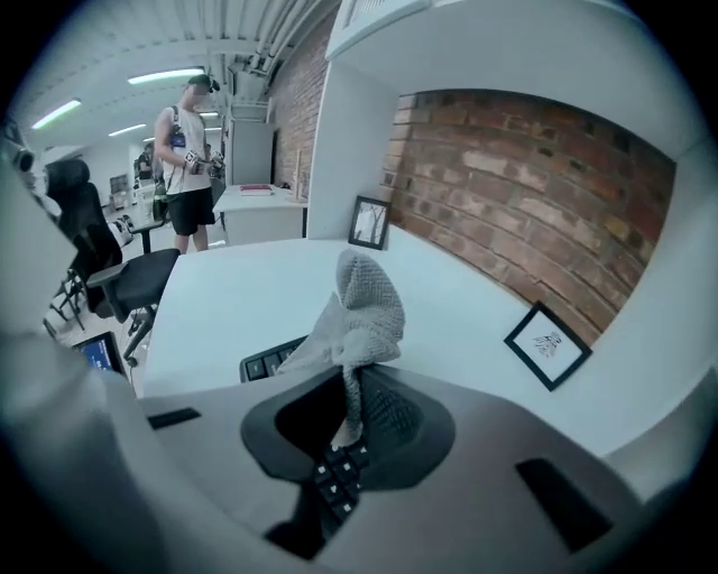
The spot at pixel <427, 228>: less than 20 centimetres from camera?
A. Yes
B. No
B.

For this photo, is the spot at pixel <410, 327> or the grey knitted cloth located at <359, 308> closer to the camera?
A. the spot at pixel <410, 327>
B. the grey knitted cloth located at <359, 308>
B.

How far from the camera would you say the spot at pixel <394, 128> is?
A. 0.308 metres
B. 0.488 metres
B.

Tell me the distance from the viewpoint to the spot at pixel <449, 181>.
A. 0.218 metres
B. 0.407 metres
B.

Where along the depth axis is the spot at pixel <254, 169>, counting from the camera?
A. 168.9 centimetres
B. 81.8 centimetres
A.

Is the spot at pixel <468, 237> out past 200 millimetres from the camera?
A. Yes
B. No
A.

